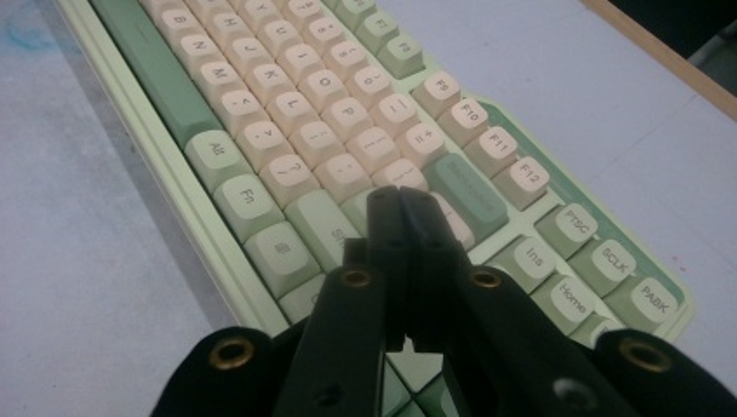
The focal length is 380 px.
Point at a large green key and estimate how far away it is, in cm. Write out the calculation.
Position in the image: (466, 197)
Endpoints: (438, 159), (495, 229)
Span in the image = √((495 − 438)² + (229 − 159)²) = 90 px
Actual span ≈ 3.6 cm
Distance from the camera = focal length × actual span / span in the image = 380 × 3.6 / 90 = 15.2 cm
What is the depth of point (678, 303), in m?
0.151
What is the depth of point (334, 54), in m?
0.175
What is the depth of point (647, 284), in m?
0.141
